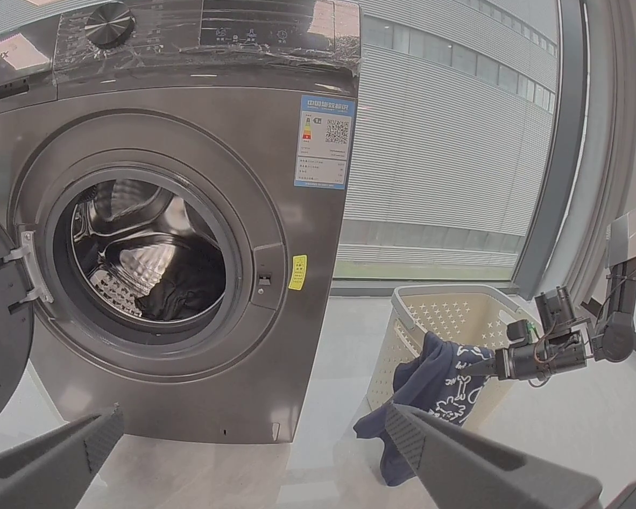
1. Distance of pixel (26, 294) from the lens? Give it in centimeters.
27.7
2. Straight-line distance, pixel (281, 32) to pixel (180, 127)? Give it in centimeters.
16.2
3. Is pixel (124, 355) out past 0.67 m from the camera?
Nope.
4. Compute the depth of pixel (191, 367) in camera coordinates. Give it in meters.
0.438
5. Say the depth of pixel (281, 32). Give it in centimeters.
26.6
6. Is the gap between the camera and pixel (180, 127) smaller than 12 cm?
Nope.
